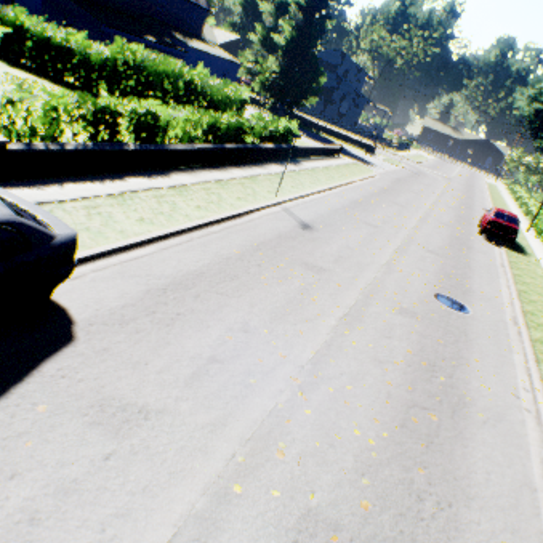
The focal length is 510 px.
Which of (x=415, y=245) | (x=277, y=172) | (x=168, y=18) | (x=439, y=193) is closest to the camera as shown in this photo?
(x=415, y=245)

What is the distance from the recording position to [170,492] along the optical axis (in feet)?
17.6

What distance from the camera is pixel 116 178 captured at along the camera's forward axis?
14307 millimetres

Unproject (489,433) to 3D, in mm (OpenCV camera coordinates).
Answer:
(3778, 2798, 8669)

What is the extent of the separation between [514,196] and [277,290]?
192ft

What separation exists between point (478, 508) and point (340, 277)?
7.38 meters

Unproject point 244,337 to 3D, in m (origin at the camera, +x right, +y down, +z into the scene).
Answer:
(-0.45, 1.13, 8.85)

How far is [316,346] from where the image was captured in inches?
371

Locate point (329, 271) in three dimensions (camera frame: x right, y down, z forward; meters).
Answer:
(1.56, 0.00, 13.57)

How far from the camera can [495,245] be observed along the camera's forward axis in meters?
26.8

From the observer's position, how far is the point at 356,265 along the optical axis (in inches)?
588

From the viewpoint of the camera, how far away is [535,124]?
5357 centimetres

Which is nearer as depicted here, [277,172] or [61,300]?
[61,300]

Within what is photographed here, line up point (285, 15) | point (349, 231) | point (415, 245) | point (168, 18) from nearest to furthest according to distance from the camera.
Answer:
point (349, 231) → point (415, 245) → point (168, 18) → point (285, 15)

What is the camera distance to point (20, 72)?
961 inches

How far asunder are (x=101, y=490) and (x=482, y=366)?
29.2ft

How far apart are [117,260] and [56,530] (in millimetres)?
6029

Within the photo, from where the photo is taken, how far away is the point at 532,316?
632 inches

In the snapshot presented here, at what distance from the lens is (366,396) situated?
8.40m

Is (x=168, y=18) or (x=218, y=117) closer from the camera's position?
(x=218, y=117)

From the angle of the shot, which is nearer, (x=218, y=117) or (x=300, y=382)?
(x=300, y=382)

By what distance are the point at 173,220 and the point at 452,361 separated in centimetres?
733

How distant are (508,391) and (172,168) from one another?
40.4ft
